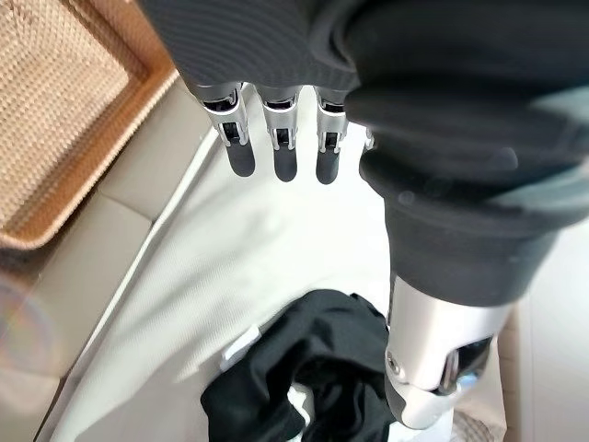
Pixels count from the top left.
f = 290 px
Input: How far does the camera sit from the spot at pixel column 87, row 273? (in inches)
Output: 14.4in
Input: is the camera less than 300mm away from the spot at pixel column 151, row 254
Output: No
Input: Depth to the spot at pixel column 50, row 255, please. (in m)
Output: 0.375m
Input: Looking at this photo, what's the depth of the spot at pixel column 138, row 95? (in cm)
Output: 46.6cm
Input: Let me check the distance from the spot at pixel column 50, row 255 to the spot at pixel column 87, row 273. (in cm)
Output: 6.2cm
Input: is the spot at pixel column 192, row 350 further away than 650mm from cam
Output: No
